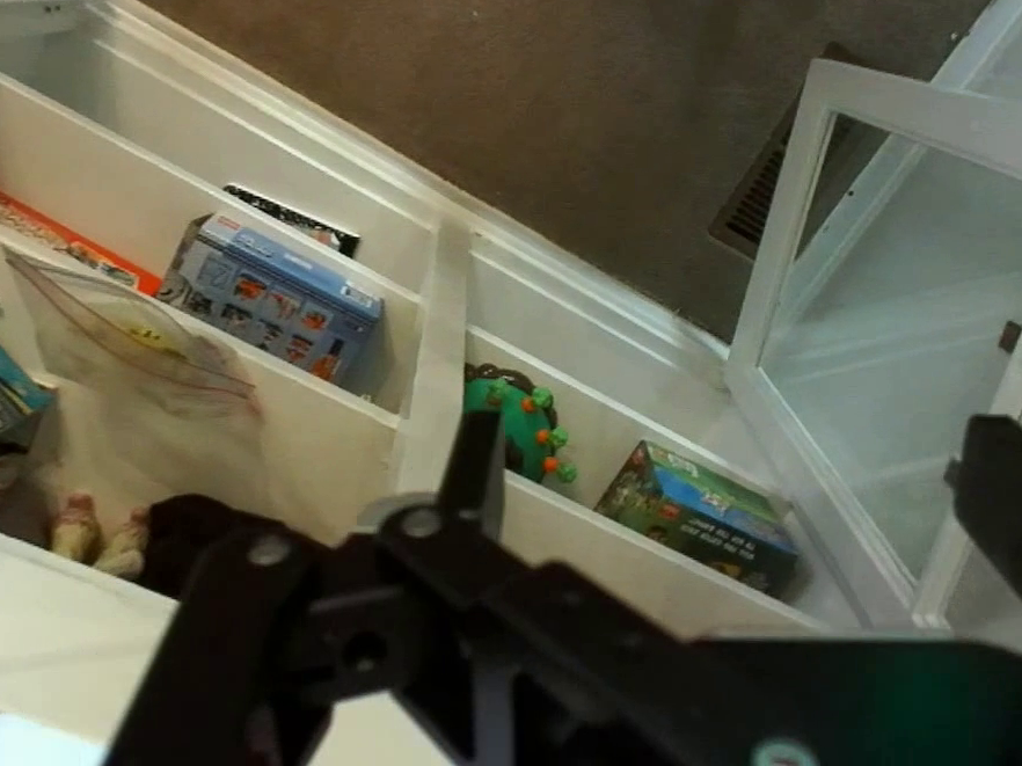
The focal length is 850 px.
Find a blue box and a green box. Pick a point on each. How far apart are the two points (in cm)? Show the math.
Blue box: pixel (283, 297), depth ≈ 85.9 cm
Green box: pixel (700, 517), depth ≈ 95.2 cm
Gap across the image ≈ 49.8 cm
Depth gap = 95.2 − 85.9 = 9.3 cm
Straight-line distance = √(gap across the image² + depth gap²) = √(49.8² + 9.3²) = 50.7 cm
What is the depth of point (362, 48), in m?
1.21
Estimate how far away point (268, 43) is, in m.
1.19
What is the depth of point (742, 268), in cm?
141.6
